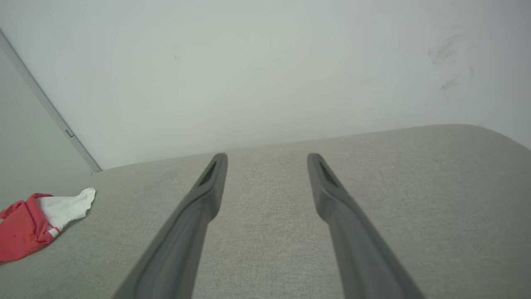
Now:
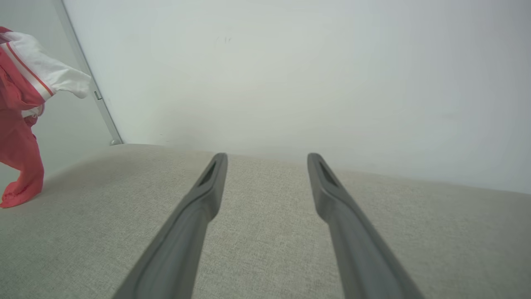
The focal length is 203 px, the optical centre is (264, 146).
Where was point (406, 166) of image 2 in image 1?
[349, 130]
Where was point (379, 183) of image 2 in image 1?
[318, 145]
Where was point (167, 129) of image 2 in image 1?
[143, 149]
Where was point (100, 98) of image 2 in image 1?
[72, 135]
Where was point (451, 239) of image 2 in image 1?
[364, 168]
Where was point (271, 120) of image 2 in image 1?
[232, 118]
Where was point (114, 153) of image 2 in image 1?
[98, 177]
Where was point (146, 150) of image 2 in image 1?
[127, 169]
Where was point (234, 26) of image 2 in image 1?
[180, 45]
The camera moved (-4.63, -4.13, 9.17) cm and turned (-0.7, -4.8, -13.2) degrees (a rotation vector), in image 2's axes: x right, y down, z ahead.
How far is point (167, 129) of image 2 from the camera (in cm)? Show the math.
Match in image 1: (143, 149)
Lens distortion: small
With the camera's turn undone = (143, 149) rotated by (0.7, 4.8, 13.2) degrees = (167, 122)
Shift in y = 122 − 129 = -7 px, too small to triangulate
Depth ≈ 79.6 cm
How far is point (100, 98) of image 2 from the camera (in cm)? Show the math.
Match in image 1: (72, 135)
Lens distortion: too large to triangulate
Depth ≈ 84.6 cm
